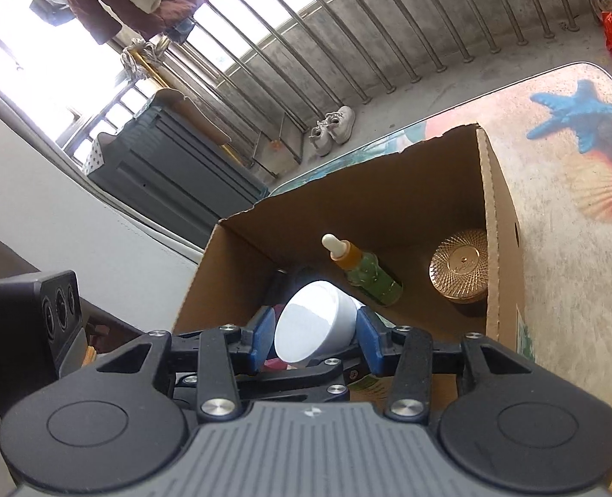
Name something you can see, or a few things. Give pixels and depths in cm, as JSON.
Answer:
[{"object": "patterned table", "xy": [565, 233], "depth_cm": 20.1}]

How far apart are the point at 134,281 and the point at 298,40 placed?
4.407 feet

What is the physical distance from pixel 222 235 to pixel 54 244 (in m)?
0.736

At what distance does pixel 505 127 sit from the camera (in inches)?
11.85

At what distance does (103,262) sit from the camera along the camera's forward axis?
2.791ft

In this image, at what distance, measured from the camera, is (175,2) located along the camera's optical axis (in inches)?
35.26

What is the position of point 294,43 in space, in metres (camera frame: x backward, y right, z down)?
(-1.399, -0.066, -1.046)

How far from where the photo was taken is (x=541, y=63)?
33.93 inches

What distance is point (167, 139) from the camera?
1126 mm

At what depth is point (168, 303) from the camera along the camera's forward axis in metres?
0.993

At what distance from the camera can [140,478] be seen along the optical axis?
0.114 feet

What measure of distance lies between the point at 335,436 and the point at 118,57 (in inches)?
93.05

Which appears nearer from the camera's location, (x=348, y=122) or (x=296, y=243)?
(x=296, y=243)

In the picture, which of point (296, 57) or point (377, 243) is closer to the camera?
point (377, 243)

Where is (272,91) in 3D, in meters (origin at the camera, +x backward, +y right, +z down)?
(-1.715, -0.200, -0.921)

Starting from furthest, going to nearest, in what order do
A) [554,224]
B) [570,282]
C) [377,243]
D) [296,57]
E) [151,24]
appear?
[296,57], [151,24], [377,243], [554,224], [570,282]

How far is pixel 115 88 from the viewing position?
1524 mm

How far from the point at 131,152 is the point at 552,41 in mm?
1797
